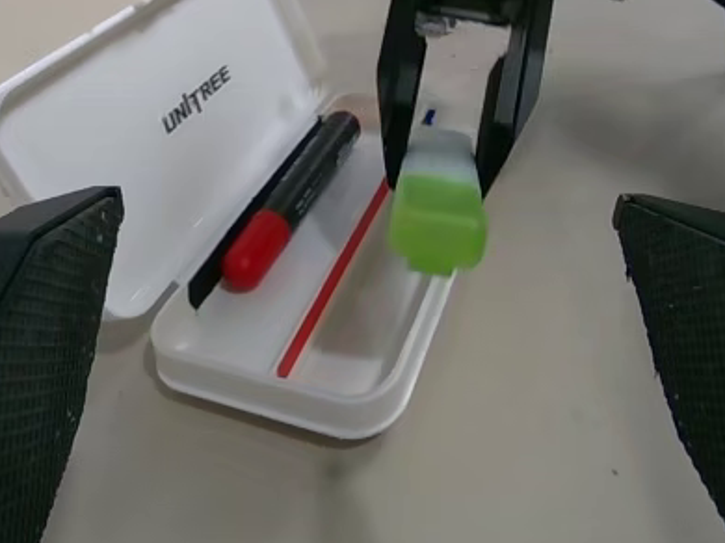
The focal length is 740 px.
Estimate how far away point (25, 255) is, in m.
0.073
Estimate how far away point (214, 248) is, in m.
0.273
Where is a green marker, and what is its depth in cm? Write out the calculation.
Position in the image: (439, 214)
Endpoints: (393, 200), (482, 200)
Apparent span = 482 - 393 = 89 px
Real span ≈ 2.6 cm
Distance from the camera = focal length * real span / apparent span = 740 * 2.6 / 89 = 21.6 cm
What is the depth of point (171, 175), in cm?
27.7
